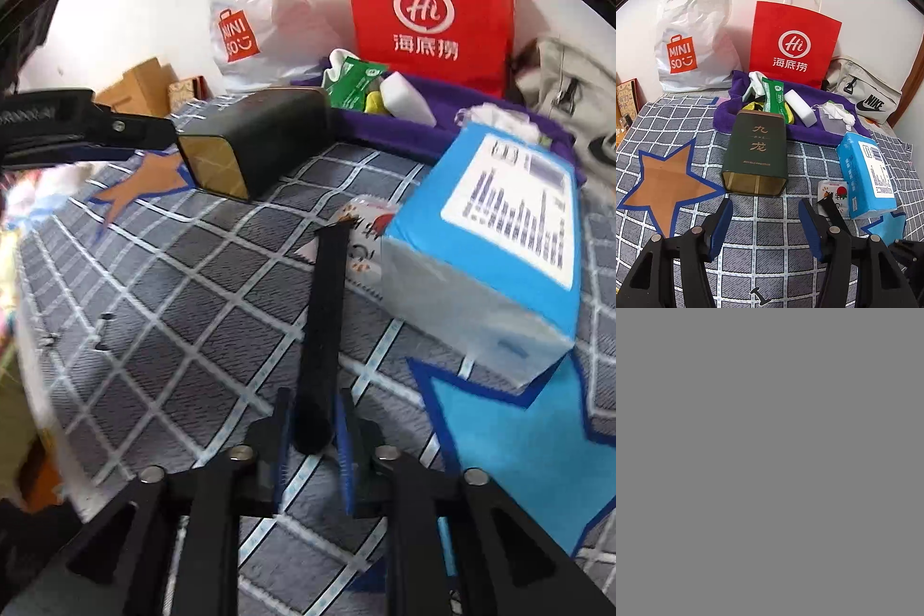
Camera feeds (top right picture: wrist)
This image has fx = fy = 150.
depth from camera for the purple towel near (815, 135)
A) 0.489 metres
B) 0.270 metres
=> B
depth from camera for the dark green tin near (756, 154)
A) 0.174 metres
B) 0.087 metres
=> A
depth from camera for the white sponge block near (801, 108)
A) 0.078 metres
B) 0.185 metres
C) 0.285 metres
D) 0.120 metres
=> C
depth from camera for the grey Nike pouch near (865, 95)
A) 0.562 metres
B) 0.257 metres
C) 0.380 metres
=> C
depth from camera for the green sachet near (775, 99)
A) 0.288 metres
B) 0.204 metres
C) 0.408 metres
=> A
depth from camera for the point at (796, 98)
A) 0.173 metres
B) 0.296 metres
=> B
